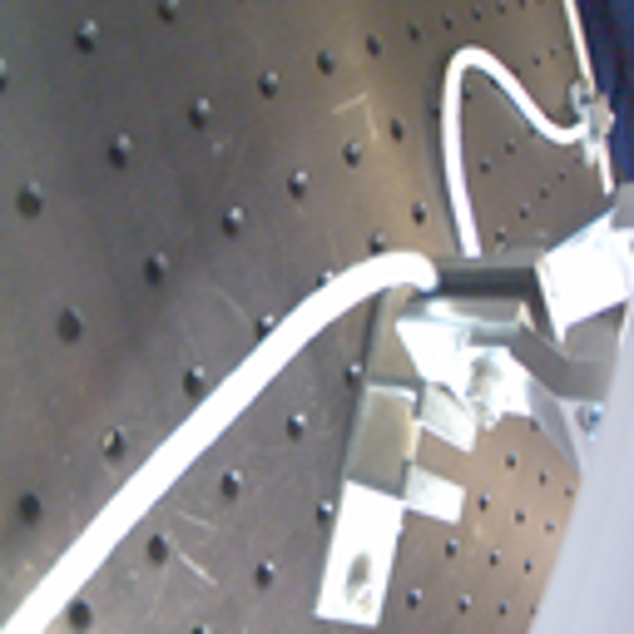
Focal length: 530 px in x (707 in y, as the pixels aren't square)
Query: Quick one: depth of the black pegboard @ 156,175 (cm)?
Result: The depth is 14.0 centimetres.
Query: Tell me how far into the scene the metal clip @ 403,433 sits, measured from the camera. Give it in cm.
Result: It's about 19.0 centimetres away.
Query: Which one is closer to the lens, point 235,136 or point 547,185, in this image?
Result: point 235,136
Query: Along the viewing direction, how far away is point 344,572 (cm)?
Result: Around 17.6 centimetres.
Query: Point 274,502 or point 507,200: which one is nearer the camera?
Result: The nearer one is point 274,502.
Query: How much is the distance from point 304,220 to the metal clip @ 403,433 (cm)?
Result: 6.9 centimetres or so.
